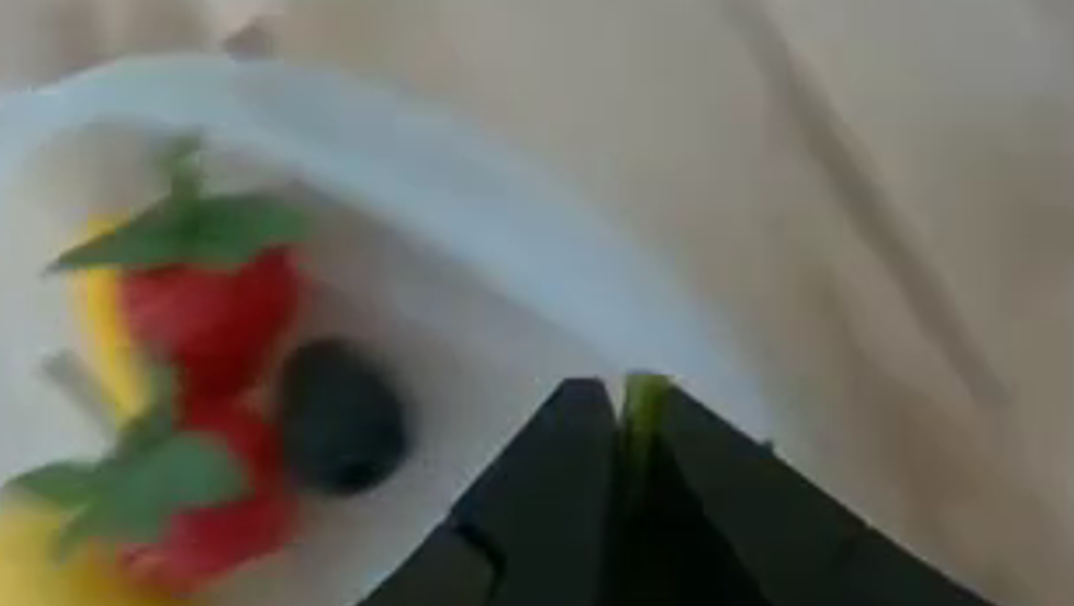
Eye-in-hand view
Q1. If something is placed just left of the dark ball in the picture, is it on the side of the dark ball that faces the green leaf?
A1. no

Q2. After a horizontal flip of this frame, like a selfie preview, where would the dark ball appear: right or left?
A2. right

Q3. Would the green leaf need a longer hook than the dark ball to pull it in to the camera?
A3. no

